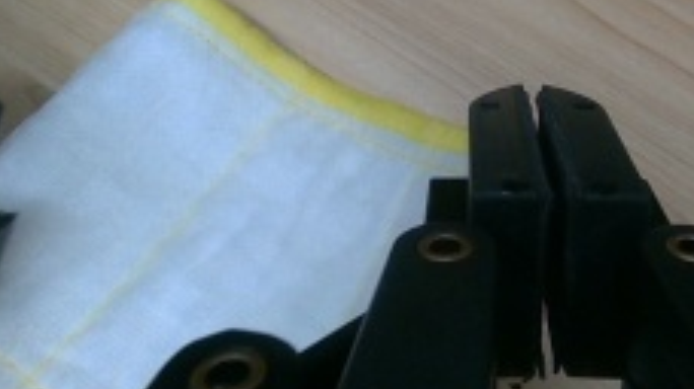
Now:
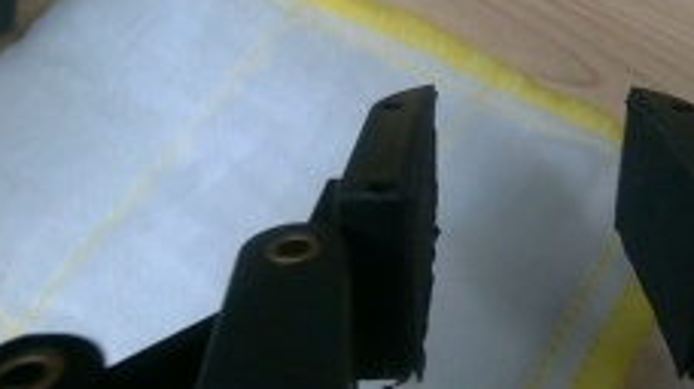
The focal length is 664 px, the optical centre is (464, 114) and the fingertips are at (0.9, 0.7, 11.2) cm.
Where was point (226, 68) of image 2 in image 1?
[229, 149]
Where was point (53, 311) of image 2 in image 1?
[66, 363]
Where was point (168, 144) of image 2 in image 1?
[175, 216]
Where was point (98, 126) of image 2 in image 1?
[116, 196]
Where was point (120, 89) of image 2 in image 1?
[136, 163]
